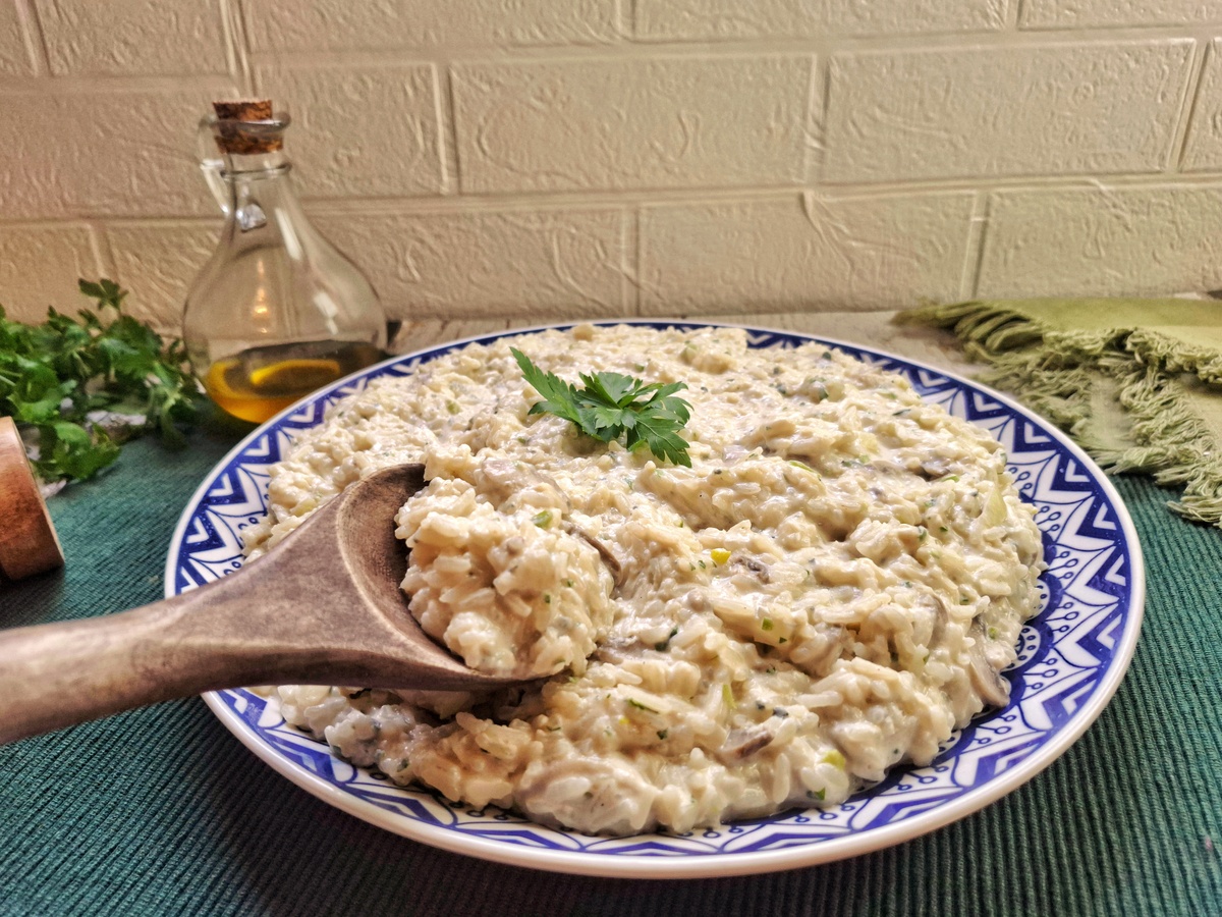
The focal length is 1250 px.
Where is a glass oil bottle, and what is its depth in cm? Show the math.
Location: (271, 279)
Edge pixels: (239, 103), (291, 403)
Span in pixels = sqrt((291 - 239)**2 + (403 - 103)**2) = 304 px
Real span ~ 13.9 cm
Depth = focal length * real span / span in pixels = 1250 * 13.9 / 304 = 57.2 cm
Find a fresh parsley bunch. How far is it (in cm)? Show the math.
Location: (616, 409)
Edge pixels: (513, 357), (686, 442)
Span in pixels = sqrt((686 - 513)**2 + (442 - 357)**2) = 193 px
Real span ~ 6.9 cm
Depth = focal length * real span / span in pixels = 1250 * 6.9 / 193 = 44.7 cm
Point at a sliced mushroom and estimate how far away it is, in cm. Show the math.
Location: (985, 671)
Edge pixels: (971, 624), (997, 705)
Span in pixels = sqrt((997 - 971)**2 + (705 - 624)**2) = 85 px
Real span ~ 2.5 cm
Depth = focal length * real span / span in pixels = 1250 * 2.5 / 85 = 36.8 cm
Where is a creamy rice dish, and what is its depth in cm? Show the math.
Location: (674, 582)
Edge pixels: (246, 551), (1035, 582)
Span in pixels = sqrt((1035 - 246)**2 + (582 - 551)**2) = 790 px
Real span ~ 23.7 cm
Depth = focal length * real span / span in pixels = 1250 * 23.7 / 790 = 37.5 cm
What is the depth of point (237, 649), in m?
0.319
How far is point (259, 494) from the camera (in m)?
0.470
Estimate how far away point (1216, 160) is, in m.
0.704
